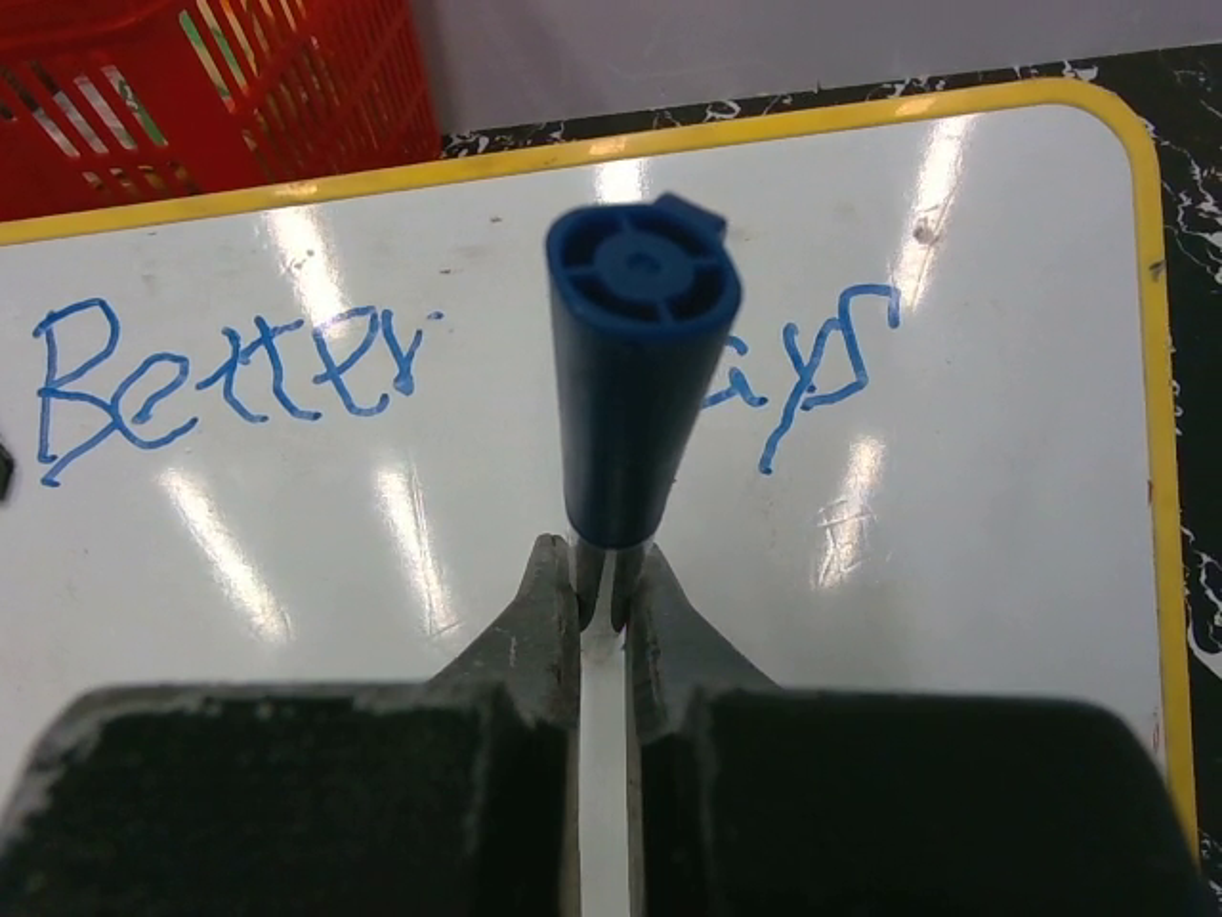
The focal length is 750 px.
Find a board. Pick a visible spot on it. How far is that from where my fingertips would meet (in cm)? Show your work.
Where the fingertips would meet: pixel (609, 564), depth: about 14.9 cm
Board: pixel (281, 434), depth: about 20.2 cm
Ahead = object depth - fingertip depth = 20.2 - 14.9 = 5.3 cm
Right of the fingertips: about -8.9 cm
Down from the fingertips: about -2.8 cm
Straight-line distance = sqrt(ahead^2 + right^2 + down^2) = sqrt(5.3^2 + (-8.9)^2 + (-2.8)^2) = 10.7 cm
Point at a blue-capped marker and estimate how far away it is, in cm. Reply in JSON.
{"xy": [646, 291], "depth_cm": 4.9}
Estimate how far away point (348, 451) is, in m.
0.200
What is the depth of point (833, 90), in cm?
57.4
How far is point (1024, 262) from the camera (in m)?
0.177
